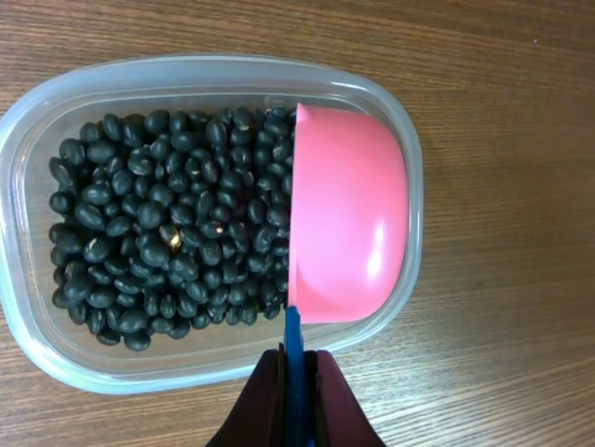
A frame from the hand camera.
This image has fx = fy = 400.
Input: If you stretched a string from point [40, 62] straight to point [339, 47], how long would it be in cm?
Output: 15.1
Input: Point [61, 44] and point [135, 111]: which of them is farther from the lens?
Output: point [61, 44]
Input: What's the camera depth reading for point [569, 183] in cm?
Output: 30.6
Input: Camera-to-point [98, 113] range in cm?
Output: 14.8
Input: Q: distance between point [135, 111] and point [190, 322] in cm?
Output: 8.8
